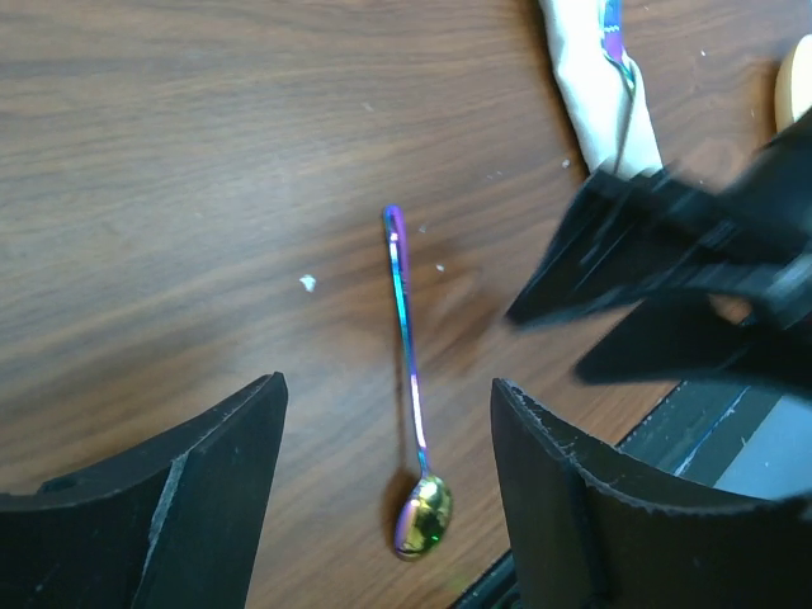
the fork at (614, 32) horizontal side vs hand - right
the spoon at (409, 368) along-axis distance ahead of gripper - 0.087 metres
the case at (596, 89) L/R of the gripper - right
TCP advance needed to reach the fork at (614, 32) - 0.346 metres
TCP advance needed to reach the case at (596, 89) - 0.294 metres
